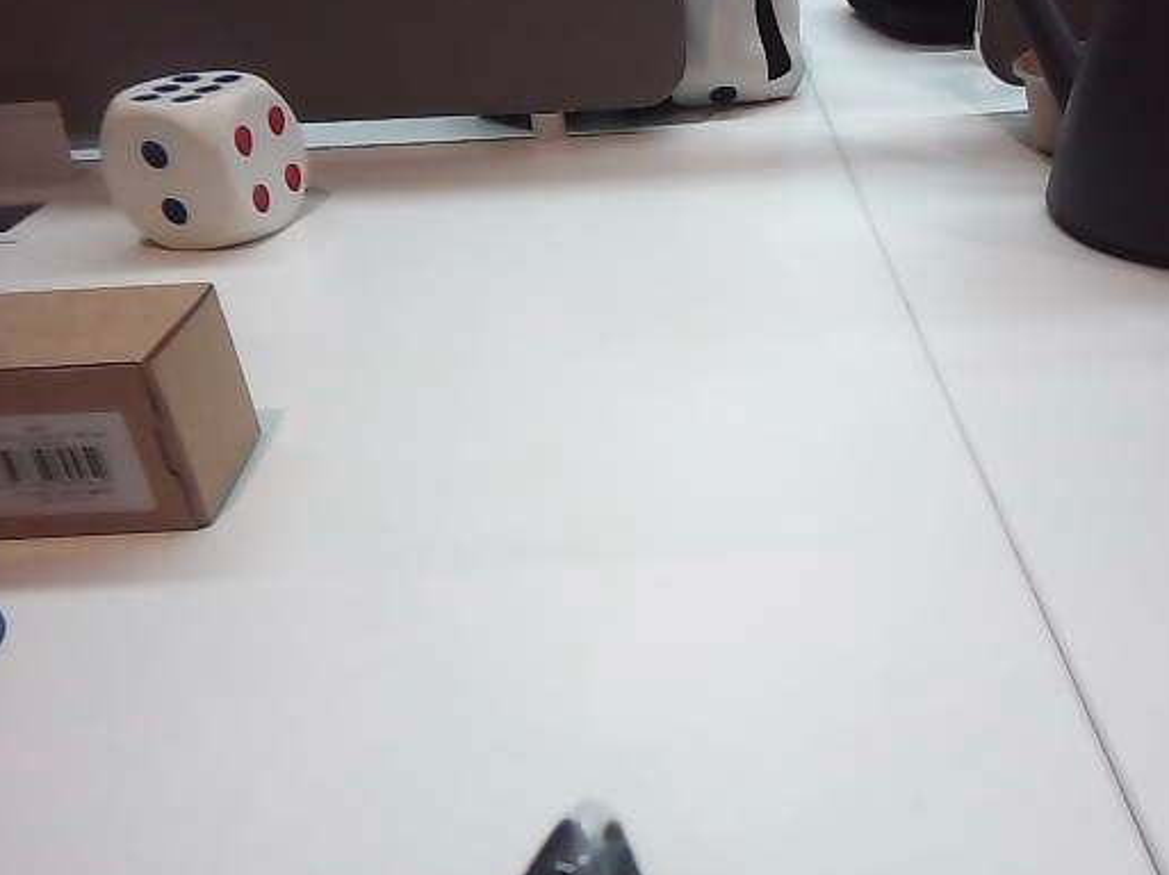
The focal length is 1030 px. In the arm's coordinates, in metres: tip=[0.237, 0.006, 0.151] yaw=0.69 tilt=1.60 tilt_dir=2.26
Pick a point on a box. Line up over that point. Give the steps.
Box: at (85, 406)
Spot straight below the gripper: below the picture
Gap right in the picture ≈ -0.197 m
Gap up in the picture ≈ 0.233 m
Picture right, in the arm's axes = (cos(yaw), sin(yaw)) = (cos(0.69), sin(0.69)) = (0.771, 0.637)
Picture up, in the arm's axes = (-sin(yaw), cos(yaw)) = (-0.637, 0.771)
Move = gap right × picture right + gap up × picture up = -0.197 × (0.771, 0.637) + 0.233 × (-0.637, 0.771) = (-0.300, 0.054) m
Target = tip + move = (0.237, 0.006) + (-0.300, 0.054) = (-0.063, 0.060) m
Length of the move = √((-0.300)² + 0.054²) = 0.305 m
Already lined up (within 0.02 m)? 0.305 ≥ 0.02, so no
